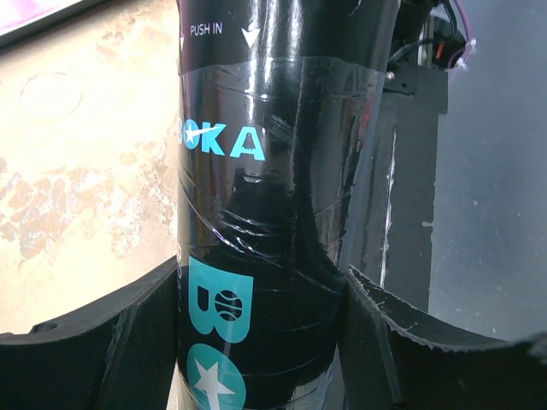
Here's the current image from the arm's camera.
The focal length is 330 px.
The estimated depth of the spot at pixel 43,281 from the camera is 0.300 m.
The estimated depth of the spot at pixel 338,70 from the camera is 0.080 m.
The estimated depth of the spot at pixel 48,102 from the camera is 0.358 m.
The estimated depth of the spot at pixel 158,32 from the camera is 0.402 m.
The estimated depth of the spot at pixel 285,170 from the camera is 0.083 m.
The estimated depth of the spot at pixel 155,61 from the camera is 0.389 m.
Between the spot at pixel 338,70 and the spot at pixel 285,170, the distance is 0.027 m.
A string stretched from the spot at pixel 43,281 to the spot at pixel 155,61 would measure 0.265 m.
